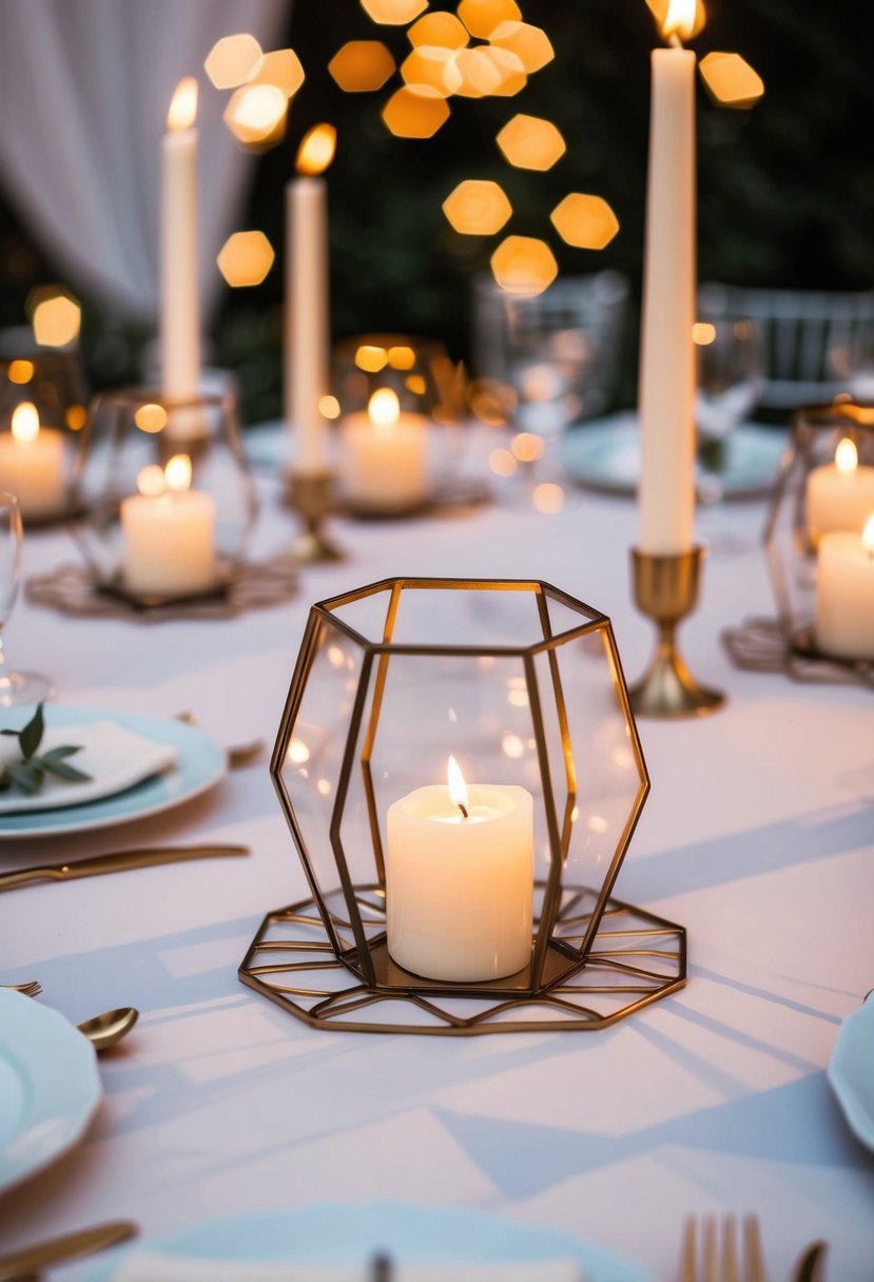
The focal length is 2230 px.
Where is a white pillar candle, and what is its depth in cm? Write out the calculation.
Pixel: (669, 308)
Edge pixels: (665, 554), (693, 0)
Size in the image = sqrt((693 - 665)^2 + (554 - 0)^2) = 555 px
True size: about 27.3 cm
Distance = focal length * true size / size in the image = 2230 * 27.3 / 555 = 109.7 cm
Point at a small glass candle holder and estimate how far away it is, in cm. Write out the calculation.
Pixel: (161, 494)
Edge pixels: (154, 392), (170, 600)
Size in the image = sqrt((170 - 154)^2 + (600 - 392)^2) = 209 px
True size: about 12.0 cm
Distance = focal length * true size / size in the image = 2230 * 12.0 / 209 = 128.0 cm
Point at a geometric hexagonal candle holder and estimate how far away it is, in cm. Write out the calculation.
Pixel: (468, 836)
Edge pixels: (445, 582), (476, 1028)
Size in the image = sqrt((476 - 445)^2 + (1028 - 582)^2) = 447 px
True size: about 17.6 cm
Distance = focal length * true size / size in the image = 2230 * 17.6 / 447 = 87.8 cm
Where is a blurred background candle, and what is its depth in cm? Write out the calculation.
Pixel: (308, 298)
Edge pixels: (305, 470), (310, 130)
Size in the image = sqrt((310 - 305)^2 + (470 - 130)^2) = 340 px
True size: about 21.3 cm
Distance = focal length * true size / size in the image = 2230 * 21.3 / 340 = 139.7 cm
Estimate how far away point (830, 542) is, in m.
1.163
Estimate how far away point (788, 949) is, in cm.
90.5
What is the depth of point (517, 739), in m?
0.939
